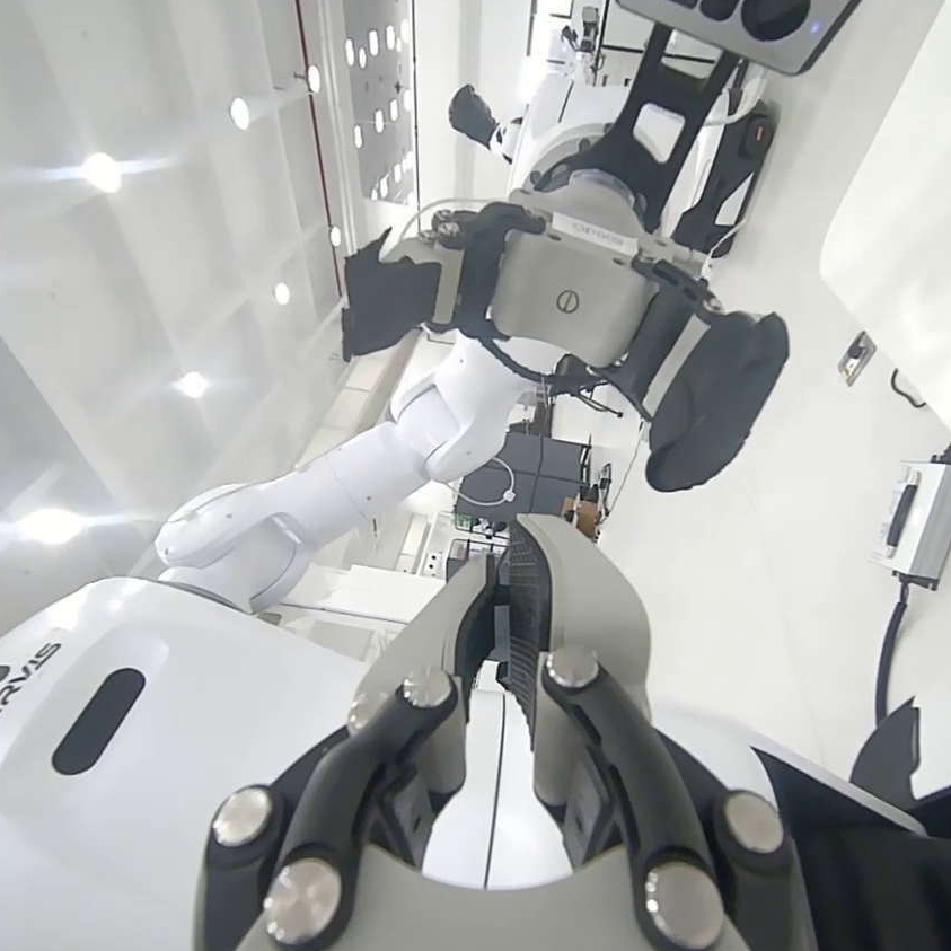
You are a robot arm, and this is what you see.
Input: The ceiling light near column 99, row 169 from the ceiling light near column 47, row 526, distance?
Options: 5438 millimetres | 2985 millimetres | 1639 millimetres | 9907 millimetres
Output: 2985 millimetres
